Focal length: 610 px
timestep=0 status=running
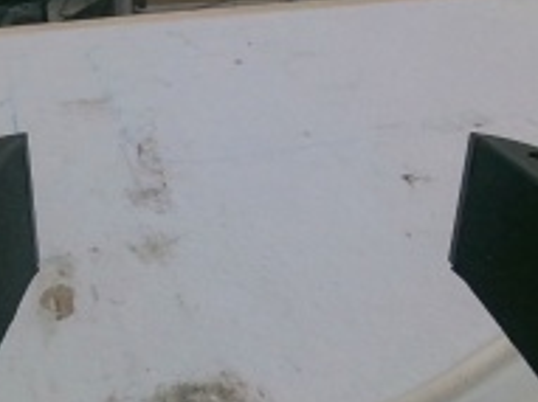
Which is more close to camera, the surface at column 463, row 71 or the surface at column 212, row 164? surface at column 212, row 164
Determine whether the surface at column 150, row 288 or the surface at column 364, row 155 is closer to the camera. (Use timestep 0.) surface at column 150, row 288
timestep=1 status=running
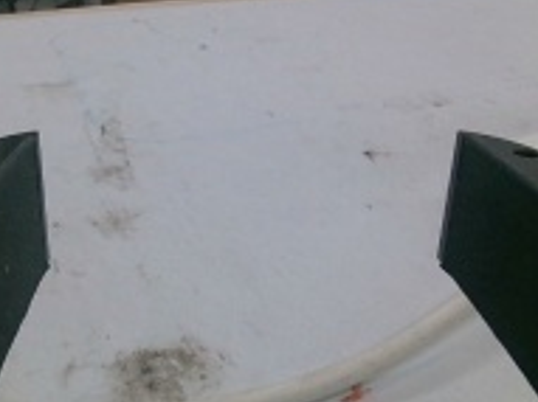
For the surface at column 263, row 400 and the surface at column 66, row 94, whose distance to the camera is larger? surface at column 66, row 94
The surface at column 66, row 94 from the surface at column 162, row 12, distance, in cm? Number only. 15.4
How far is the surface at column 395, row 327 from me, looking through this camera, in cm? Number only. 20.4
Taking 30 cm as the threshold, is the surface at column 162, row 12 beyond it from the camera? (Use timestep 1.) Yes
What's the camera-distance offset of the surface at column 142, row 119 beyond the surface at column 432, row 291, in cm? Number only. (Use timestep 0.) 9.2
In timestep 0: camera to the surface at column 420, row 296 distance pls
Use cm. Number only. 22.9
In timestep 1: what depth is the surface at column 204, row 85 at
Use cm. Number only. 34.6
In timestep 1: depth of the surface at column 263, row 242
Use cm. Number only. 23.2
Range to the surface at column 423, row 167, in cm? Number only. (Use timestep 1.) 29.0
